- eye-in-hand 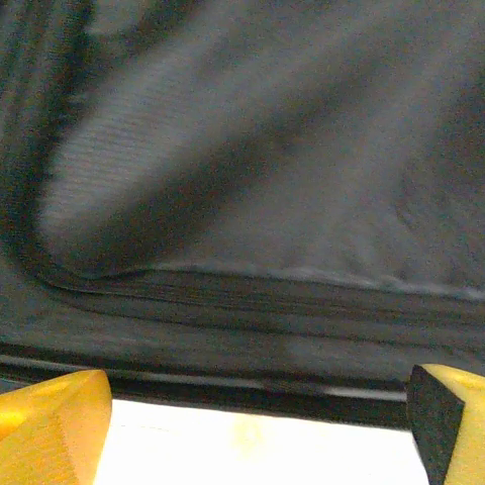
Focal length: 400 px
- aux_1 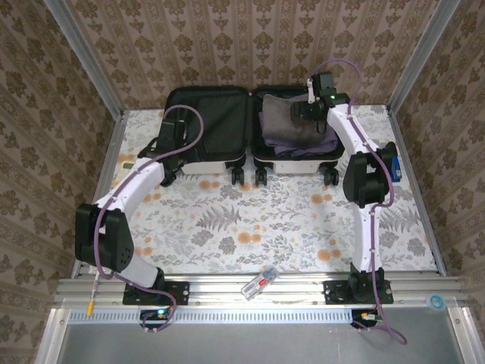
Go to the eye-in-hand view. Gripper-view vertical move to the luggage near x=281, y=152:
up
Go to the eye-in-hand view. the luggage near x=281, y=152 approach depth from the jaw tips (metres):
0.123
